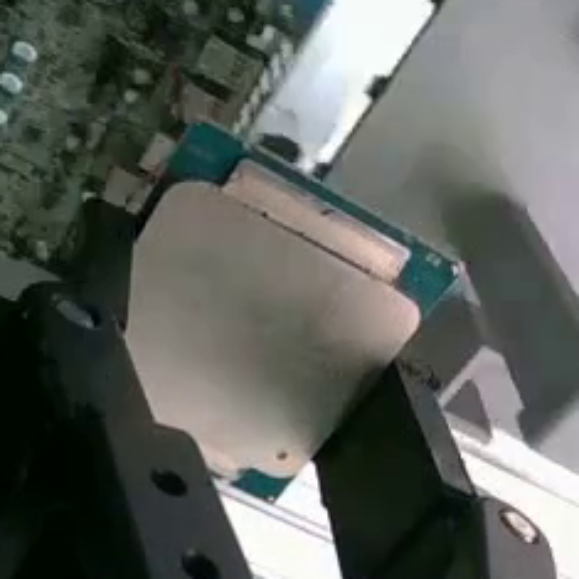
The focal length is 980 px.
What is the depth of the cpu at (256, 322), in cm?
15.4
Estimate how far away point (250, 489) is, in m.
0.165
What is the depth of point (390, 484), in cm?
14.0
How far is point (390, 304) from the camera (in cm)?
14.5
